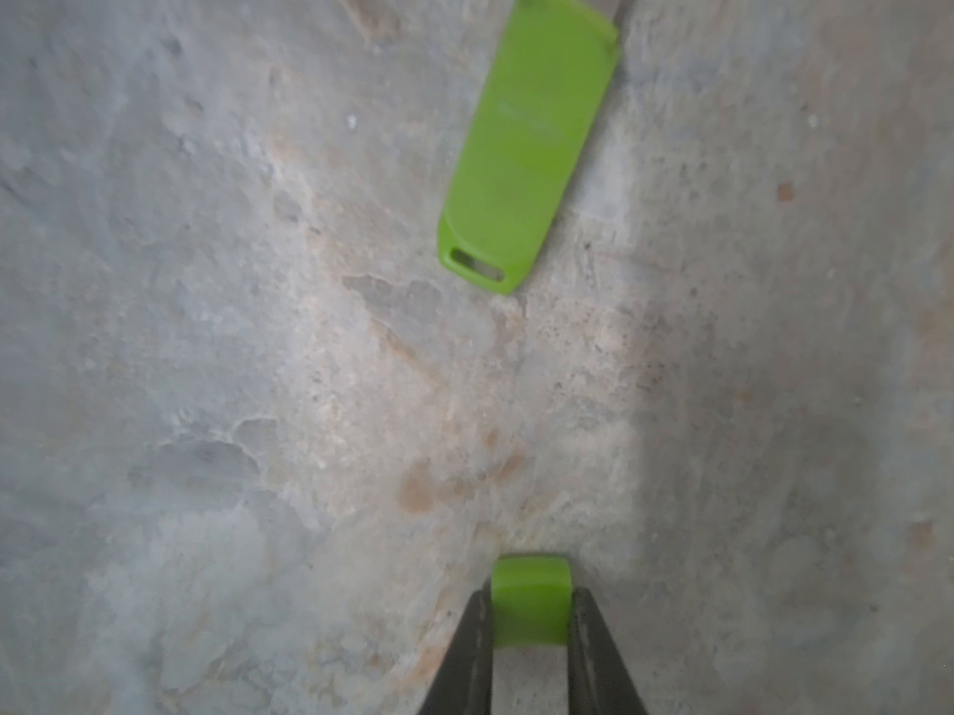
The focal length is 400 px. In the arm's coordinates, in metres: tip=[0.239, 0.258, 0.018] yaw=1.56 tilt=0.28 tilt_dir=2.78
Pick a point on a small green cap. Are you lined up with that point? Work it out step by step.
Small green cap: at (531, 584)
Going straight down, the gripper lands at: (531, 606)
Error right in the picture ≈ -0.001 m
Error up in the picture ≈ 0.011 m
Picture right, in the arm's axes = (cos(yaw), sin(yaw)) = (cos(1.56), sin(1.56)) = (0.011, 1.000)
Picture up, in the arm's axes = (-sin(yaw), cos(yaw)) = (-1.000, 0.011)
Move = error right × picture right + error up × picture up = -0.001 × (0.011, 1.000) + 0.011 × (-1.000, 0.011) = (-0.011, -0.001) m
New position = tip + move = (0.239, 0.258) + (-0.011, -0.001) = (0.228, 0.257) m
Length of the move = √((-0.011)² + (-0.001)²) = 0.011 m
Lined up (within 0.02 m)? 0.011 < 0.02, so yes
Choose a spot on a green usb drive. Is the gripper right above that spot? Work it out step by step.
Green usb drive: at (528, 139)
Going straight down, the gripper lands at: (531, 606)
Error right in the picture ≈ -0.002 m
Error up in the picture ≈ 0.093 m
Picture right, in the arm's axes = (cos(yaw), sin(yaw)) = (cos(1.56), sin(1.56)) = (0.011, 1.000)
Picture up, in the arm's axes = (-sin(yaw), cos(yaw)) = (-1.000, 0.011)
Move = error right × picture right + error up × picture up = -0.002 × (0.011, 1.000) + 0.093 × (-1.000, 0.011) = (-0.093, -0.001) m
New position = tip + move = (0.239, 0.258) + (-0.093, -0.001) = (0.146, 0.257) m
Length of the move = √((-0.093)² + (-0.001)²) = 0.093 m
Lined up (within 0.02 m)? 0.093 ≥ 0.02, so no
